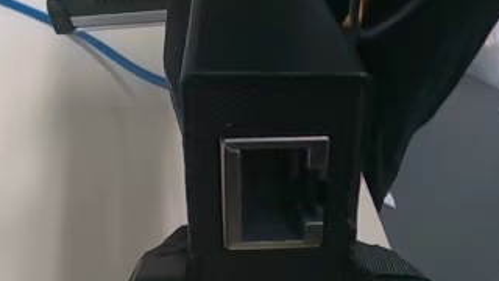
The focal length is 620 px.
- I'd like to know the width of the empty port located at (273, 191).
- That'd be about 1.3cm.
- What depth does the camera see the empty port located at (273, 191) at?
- Roughly 7.6cm.
